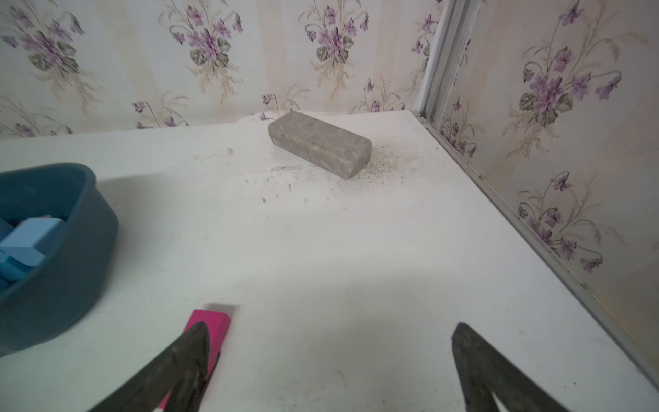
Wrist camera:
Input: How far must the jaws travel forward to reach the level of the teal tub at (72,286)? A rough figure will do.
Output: 3 inches.
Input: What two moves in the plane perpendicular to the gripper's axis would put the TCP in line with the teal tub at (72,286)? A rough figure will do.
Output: 8 inches left, 2 inches down.
